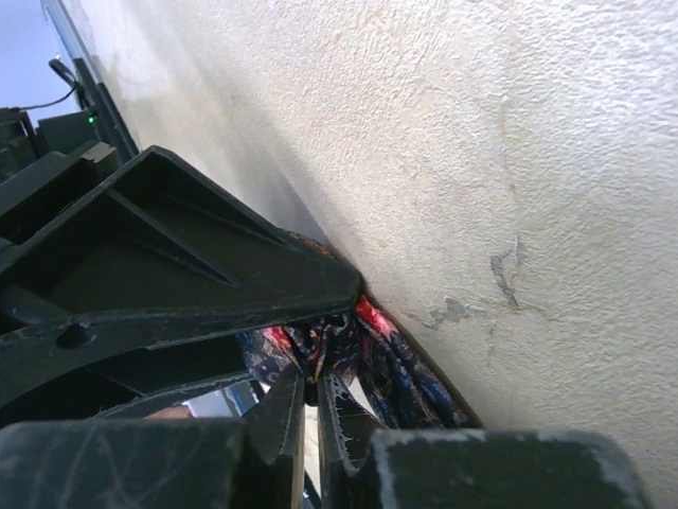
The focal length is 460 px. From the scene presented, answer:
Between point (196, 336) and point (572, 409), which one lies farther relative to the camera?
point (196, 336)

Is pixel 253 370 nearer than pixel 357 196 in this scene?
No

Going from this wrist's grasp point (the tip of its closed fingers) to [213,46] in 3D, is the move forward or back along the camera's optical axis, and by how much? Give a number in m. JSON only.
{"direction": "forward", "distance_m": 0.038}

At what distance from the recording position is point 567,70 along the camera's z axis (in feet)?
0.228

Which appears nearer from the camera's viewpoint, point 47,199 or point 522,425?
point 522,425

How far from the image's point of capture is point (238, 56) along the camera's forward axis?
0.549 feet

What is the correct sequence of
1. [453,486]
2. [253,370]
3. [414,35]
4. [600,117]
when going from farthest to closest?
1. [253,370]
2. [414,35]
3. [600,117]
4. [453,486]

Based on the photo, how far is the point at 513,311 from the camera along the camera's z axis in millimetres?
97

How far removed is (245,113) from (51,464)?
0.549 feet

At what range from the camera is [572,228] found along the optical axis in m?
0.079

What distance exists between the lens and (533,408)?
4.00 inches

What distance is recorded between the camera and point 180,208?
14.4 cm

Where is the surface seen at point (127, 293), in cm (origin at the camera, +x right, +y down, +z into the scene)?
(-5.7, 1.0, 12.2)

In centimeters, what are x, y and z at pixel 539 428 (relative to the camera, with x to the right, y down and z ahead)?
(4.5, 3.9, 10.4)

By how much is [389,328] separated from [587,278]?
0.065 meters

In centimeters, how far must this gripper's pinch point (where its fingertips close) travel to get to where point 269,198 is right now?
7.8

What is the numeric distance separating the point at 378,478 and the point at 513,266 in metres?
0.064

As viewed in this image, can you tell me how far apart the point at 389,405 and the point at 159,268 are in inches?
3.17

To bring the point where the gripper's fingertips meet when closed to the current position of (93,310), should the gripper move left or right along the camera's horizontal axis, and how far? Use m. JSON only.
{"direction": "left", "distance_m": 0.056}

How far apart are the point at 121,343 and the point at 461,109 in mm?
98

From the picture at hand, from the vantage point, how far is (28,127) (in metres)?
0.451

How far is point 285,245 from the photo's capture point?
0.470 ft

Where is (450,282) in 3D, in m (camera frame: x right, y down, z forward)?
(0.026, 0.007, 0.111)

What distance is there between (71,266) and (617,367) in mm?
129

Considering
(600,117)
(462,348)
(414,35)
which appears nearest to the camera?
(600,117)

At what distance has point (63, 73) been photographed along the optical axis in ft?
1.641

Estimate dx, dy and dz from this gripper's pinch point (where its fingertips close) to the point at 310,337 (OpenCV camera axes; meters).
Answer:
(0.000, -0.012, -0.004)
